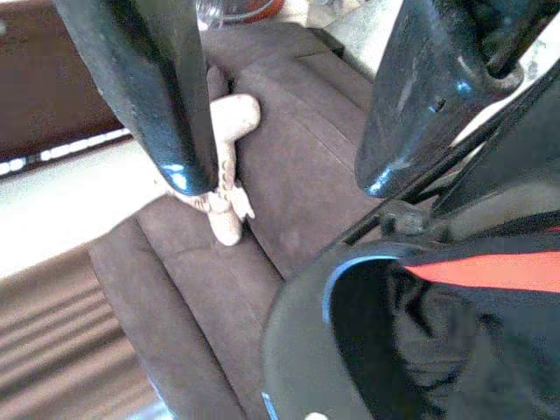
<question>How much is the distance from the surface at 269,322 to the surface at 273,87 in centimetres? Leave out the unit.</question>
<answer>53.6</answer>
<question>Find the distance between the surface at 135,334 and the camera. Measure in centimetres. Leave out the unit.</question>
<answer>89.3</answer>
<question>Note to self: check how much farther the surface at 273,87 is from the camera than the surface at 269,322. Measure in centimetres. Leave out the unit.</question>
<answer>35.8</answer>
